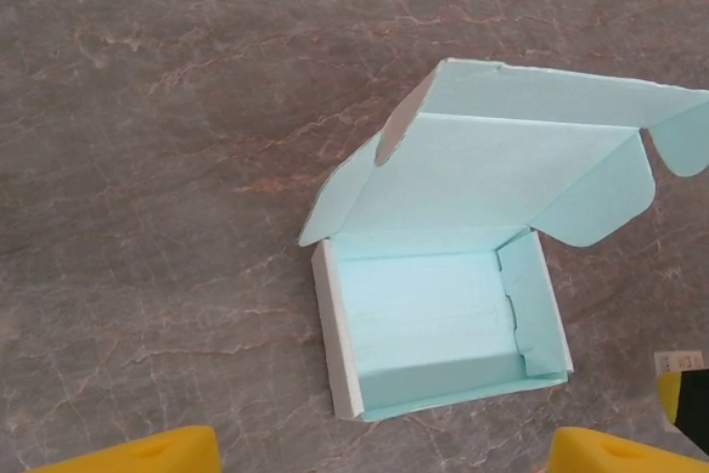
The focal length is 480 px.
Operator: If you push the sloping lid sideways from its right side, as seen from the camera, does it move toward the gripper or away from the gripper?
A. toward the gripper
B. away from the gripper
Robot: A.
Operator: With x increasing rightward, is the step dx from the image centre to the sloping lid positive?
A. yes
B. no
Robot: A.
